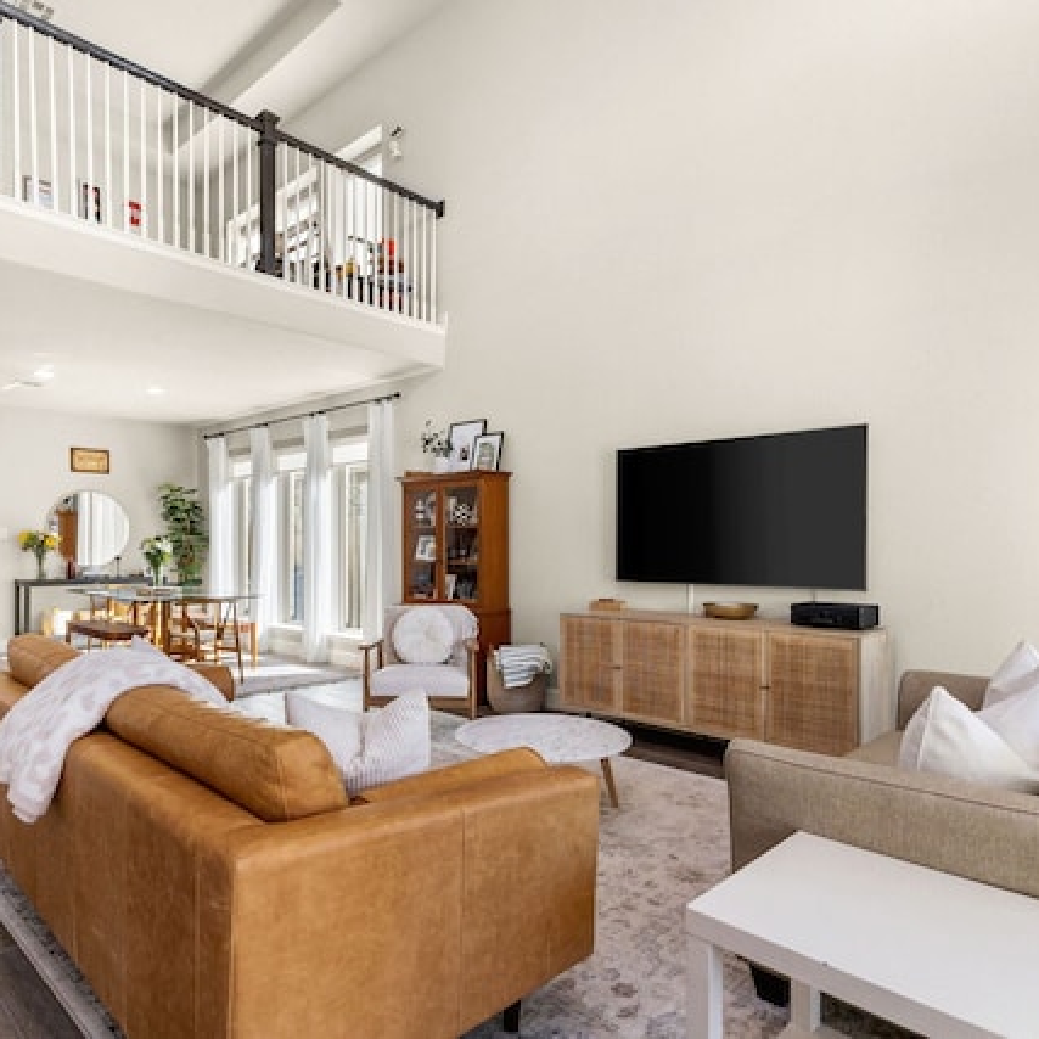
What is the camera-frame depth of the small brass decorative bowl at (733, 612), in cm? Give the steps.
Edge pixels: (702, 611), (757, 611)
True size across the line of sight: about 30.4 cm
Apparent size = 757 - 702 = 55 px
Focal length: about 760 px
Distance from the camera = focal length * true size / apparent size = 760 * 30.4 / 55 = 420.1 cm
